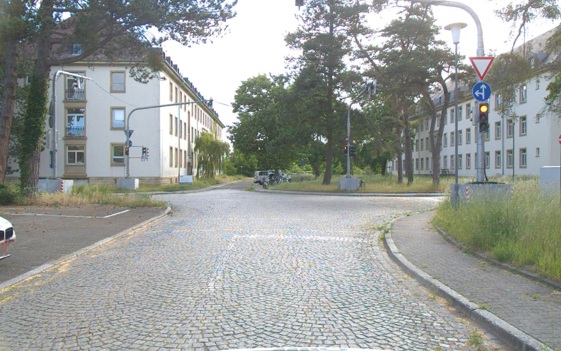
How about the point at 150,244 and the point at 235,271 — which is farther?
the point at 150,244

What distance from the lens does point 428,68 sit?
106 feet

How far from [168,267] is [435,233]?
264 inches

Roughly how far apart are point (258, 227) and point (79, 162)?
142ft

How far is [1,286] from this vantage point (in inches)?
270

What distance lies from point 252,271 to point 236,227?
20.0 feet

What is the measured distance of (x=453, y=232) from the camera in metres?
10.5

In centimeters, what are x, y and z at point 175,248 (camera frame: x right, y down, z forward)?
(-227, 150, 977)

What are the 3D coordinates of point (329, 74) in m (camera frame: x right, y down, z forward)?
(4.12, -8.69, 43.99)

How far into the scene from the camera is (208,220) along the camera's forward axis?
609 inches

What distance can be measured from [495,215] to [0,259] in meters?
8.61

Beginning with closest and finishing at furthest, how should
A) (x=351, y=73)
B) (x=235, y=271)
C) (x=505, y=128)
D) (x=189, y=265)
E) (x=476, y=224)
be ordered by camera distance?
(x=235, y=271), (x=189, y=265), (x=476, y=224), (x=351, y=73), (x=505, y=128)

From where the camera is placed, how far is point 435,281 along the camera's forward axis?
21.2 ft

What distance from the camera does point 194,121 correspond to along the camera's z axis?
69323mm

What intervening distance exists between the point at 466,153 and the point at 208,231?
64.0 m

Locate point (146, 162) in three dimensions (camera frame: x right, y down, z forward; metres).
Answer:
(-13.88, -0.96, 47.29)

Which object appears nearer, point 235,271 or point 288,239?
point 235,271

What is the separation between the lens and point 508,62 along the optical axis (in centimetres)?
1774

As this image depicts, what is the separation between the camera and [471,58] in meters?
14.8

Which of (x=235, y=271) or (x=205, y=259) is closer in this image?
(x=235, y=271)

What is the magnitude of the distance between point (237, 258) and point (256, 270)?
100cm

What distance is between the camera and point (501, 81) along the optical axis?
17532mm

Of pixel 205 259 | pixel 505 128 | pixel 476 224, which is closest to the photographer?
pixel 205 259
